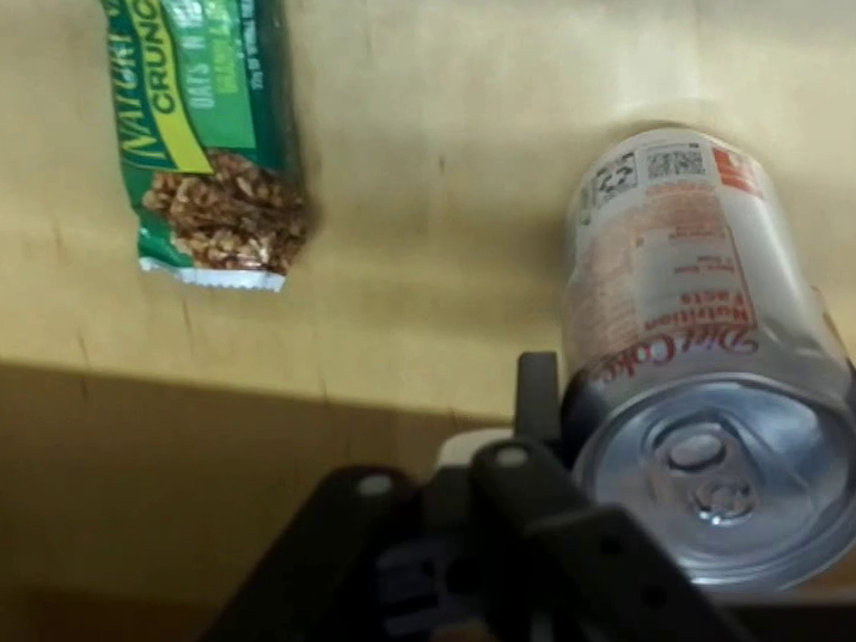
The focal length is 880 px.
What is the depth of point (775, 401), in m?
0.146
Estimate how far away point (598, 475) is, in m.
0.149
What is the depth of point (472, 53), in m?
0.214
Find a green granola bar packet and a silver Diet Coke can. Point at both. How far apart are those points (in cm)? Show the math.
Green granola bar packet: pixel (196, 65), depth ~ 19.0 cm
Silver Diet Coke can: pixel (674, 244), depth ~ 17.1 cm
Gap in the image plane ~ 10.9 cm
Depth gap = 19.0 - 17.1 = 1.9 cm
Distance = sqrt(gap in the image plane**2 + depth gap**2) = sqrt(10.9**2 + 1.9**2) = 11.1 cm
